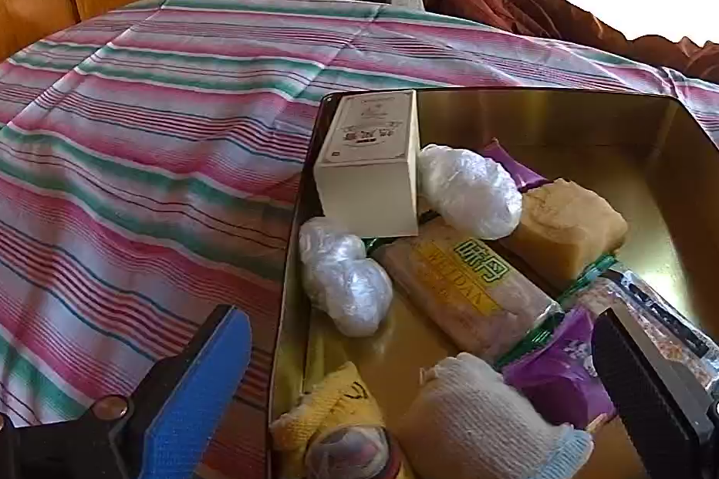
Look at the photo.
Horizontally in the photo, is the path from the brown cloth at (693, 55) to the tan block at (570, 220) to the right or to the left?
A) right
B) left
B) left
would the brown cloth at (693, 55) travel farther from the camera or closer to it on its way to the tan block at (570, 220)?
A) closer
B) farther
A) closer
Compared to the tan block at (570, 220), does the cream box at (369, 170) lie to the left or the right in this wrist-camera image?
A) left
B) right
A) left
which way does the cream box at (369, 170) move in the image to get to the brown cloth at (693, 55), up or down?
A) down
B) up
B) up
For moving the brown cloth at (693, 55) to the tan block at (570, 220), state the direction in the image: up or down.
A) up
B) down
B) down
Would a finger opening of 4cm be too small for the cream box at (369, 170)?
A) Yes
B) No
A) Yes
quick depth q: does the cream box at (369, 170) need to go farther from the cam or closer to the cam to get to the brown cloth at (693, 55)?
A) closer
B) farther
B) farther
